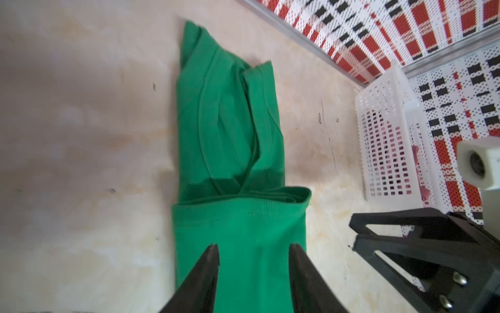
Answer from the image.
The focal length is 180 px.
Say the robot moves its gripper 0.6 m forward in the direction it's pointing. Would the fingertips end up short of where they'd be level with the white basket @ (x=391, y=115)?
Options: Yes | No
No
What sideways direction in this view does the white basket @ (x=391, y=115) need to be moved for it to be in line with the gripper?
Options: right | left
left
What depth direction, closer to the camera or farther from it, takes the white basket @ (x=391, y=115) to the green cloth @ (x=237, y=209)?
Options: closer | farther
closer
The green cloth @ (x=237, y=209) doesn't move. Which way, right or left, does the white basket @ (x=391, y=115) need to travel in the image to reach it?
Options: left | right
left
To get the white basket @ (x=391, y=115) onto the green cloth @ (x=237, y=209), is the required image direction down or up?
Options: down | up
down
